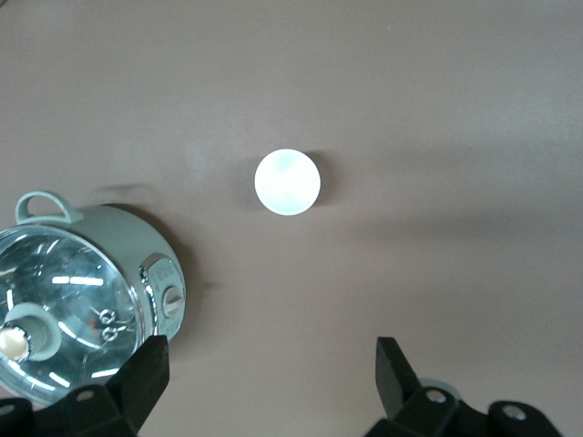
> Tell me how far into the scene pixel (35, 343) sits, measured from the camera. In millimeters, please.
380
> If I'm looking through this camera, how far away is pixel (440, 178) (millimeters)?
470
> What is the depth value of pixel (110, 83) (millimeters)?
499
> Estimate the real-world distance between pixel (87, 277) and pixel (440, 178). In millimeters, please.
502
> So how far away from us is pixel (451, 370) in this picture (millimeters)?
518
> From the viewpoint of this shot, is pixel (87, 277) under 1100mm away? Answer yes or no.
Yes.
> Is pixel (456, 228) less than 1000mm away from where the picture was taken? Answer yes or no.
Yes.
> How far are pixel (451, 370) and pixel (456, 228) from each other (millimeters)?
215
